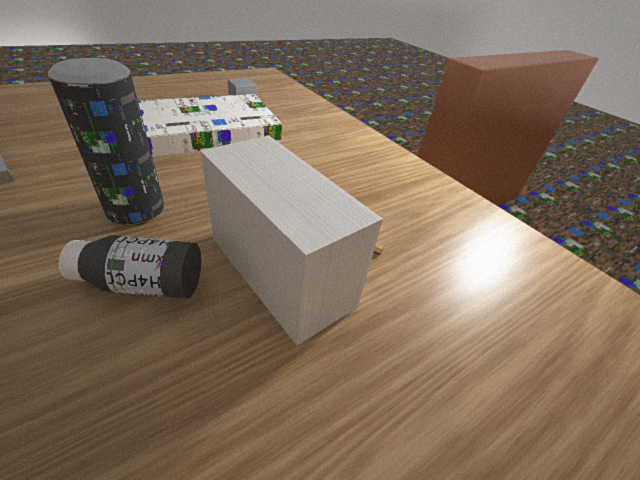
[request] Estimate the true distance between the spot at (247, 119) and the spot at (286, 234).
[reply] 0.331 m
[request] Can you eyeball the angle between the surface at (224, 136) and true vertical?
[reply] 0 degrees
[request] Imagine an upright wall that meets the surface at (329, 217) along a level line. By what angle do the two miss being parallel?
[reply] 90 degrees
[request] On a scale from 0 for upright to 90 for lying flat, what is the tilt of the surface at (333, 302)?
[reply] 0 degrees
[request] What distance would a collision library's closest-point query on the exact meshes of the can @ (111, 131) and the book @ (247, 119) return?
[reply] 0.088 m
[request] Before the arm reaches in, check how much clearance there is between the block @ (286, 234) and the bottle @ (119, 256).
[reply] 0.023 m
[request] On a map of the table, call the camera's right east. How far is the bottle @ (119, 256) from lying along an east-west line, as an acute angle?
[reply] 2 degrees
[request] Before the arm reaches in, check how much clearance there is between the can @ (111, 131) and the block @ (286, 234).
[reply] 0.064 m
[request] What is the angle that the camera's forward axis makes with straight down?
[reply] 49 degrees
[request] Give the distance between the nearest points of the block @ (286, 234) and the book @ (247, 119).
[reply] 0.166 m
